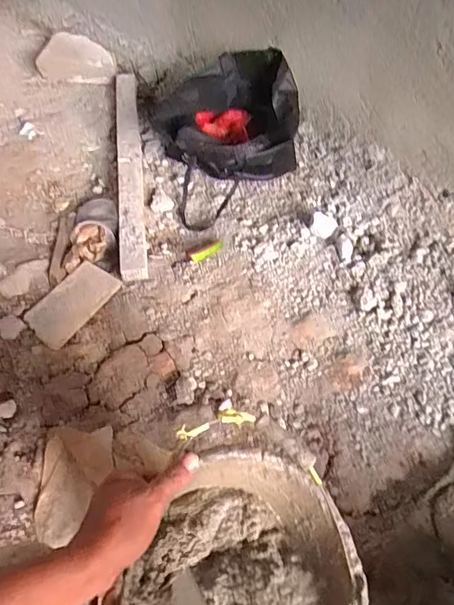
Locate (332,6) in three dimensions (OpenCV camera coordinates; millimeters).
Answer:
(235, -655, 1055)

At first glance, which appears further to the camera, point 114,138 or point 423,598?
point 114,138

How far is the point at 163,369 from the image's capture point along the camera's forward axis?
0.862 metres

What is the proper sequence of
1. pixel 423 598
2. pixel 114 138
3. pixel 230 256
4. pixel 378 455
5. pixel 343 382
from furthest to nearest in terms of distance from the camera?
pixel 114 138, pixel 230 256, pixel 343 382, pixel 378 455, pixel 423 598

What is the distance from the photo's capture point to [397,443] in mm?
777

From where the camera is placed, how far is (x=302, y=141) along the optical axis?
3.928 feet

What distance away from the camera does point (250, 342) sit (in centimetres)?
89.4

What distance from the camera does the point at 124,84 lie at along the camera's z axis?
126.9 centimetres

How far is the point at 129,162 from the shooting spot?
1128mm

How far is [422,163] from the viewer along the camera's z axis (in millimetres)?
1055

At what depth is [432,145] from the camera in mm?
1030

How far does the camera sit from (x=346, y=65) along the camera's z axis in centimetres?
111.8

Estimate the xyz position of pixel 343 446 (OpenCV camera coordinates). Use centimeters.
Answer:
(19.1, 23.5, 78.0)

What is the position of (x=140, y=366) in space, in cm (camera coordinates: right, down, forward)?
(-15.7, 11.5, 85.9)

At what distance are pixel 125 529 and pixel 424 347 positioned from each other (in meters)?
0.645

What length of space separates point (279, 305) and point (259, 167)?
14.18 inches

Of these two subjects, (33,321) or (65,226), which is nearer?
(33,321)

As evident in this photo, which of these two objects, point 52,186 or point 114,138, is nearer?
point 52,186

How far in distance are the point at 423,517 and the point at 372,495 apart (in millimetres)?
77

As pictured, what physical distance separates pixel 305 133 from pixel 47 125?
64.9 cm

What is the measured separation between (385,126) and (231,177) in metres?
0.370

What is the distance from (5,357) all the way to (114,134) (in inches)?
26.95

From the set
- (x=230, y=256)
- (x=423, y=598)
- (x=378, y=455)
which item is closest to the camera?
(x=423, y=598)
